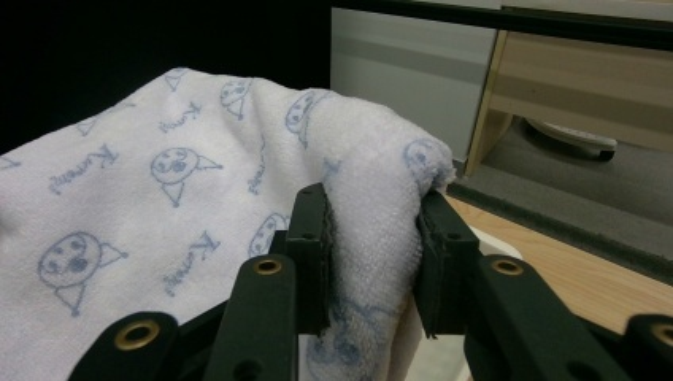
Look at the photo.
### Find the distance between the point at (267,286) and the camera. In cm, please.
6.5 centimeters.

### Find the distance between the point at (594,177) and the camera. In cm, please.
143.7 centimeters.

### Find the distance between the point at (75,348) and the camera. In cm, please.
10.2 centimeters.

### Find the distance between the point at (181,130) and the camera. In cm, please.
15.7 centimeters.

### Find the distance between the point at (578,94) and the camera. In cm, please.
110.6 centimeters.

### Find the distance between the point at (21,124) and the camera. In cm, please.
73.4 centimeters.

